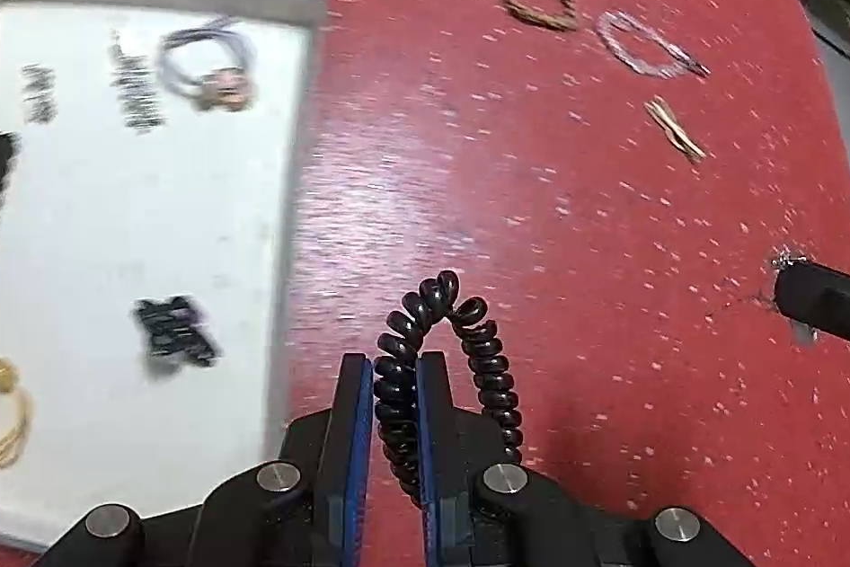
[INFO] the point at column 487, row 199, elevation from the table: 0 cm.
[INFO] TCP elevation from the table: 13 cm.
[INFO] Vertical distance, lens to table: 26 cm.
